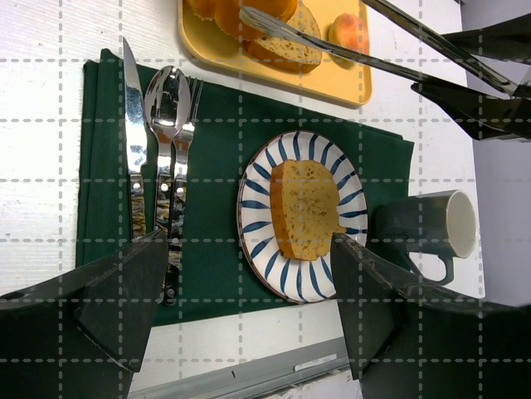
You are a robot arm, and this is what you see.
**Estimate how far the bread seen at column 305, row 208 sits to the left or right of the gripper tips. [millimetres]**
Right: 56 mm

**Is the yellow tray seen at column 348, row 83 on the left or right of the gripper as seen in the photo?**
Right

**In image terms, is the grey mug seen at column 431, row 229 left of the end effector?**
No

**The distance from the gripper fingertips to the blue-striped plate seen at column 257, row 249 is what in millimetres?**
202 mm

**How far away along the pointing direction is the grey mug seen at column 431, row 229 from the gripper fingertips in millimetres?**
143 mm

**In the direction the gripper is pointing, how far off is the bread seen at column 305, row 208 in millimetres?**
143 mm

